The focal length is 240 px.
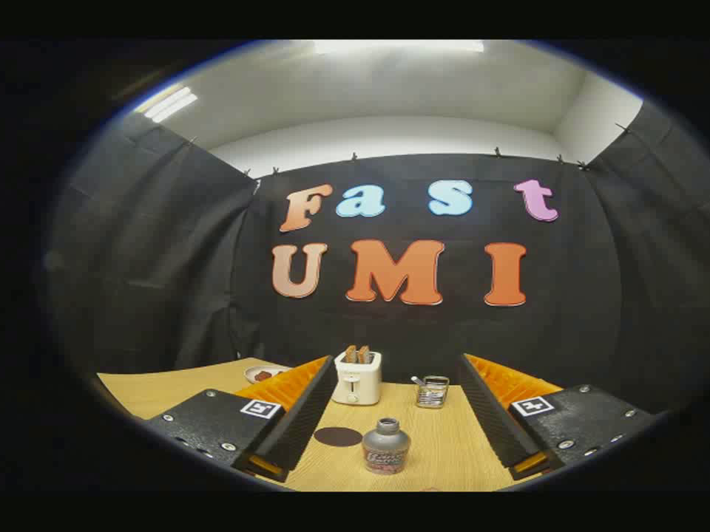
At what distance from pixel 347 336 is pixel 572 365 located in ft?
3.101

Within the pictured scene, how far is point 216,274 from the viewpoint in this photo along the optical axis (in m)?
1.012

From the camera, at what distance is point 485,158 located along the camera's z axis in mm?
869

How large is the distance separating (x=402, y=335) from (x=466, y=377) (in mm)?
765

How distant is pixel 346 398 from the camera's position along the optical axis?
0.536 metres

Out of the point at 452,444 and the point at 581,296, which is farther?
the point at 581,296

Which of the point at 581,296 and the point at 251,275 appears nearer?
the point at 581,296

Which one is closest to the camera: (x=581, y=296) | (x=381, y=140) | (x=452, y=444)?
(x=452, y=444)

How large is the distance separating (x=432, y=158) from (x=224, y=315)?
1246 millimetres

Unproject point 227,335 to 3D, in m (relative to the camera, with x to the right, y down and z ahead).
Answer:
(-0.610, 0.355, 0.980)

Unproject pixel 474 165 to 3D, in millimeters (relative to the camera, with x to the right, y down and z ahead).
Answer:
(500, -518, 879)

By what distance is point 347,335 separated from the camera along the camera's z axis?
90.6 cm

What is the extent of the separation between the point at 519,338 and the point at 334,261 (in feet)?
2.619

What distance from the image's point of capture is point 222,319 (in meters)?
0.980

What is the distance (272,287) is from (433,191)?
2.765 ft

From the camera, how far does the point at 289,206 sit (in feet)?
3.681

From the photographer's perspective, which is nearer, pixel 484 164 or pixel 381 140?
pixel 484 164

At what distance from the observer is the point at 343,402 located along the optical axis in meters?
0.538

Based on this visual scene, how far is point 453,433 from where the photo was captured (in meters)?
0.386

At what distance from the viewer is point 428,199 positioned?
0.907 m

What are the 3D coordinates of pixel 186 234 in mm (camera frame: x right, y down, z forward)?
(-755, -164, 869)

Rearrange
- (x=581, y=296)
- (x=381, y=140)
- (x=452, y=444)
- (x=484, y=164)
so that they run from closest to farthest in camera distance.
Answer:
(x=452, y=444) < (x=581, y=296) < (x=484, y=164) < (x=381, y=140)

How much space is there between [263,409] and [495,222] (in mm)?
961
